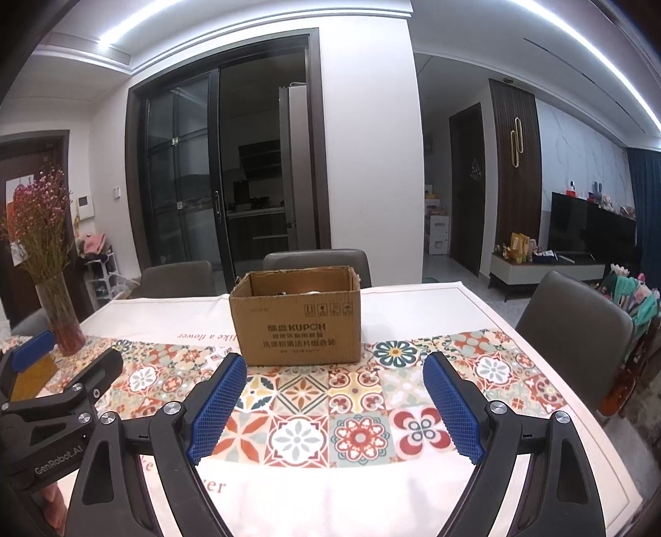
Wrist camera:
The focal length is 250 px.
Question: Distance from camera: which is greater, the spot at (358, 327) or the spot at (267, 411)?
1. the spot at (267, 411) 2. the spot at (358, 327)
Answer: 2. the spot at (358, 327)

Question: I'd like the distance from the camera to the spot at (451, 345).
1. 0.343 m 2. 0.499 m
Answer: 2. 0.499 m

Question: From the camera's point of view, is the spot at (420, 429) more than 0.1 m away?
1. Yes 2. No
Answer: 1. Yes

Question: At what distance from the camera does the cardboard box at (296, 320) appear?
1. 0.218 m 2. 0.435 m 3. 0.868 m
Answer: 2. 0.435 m

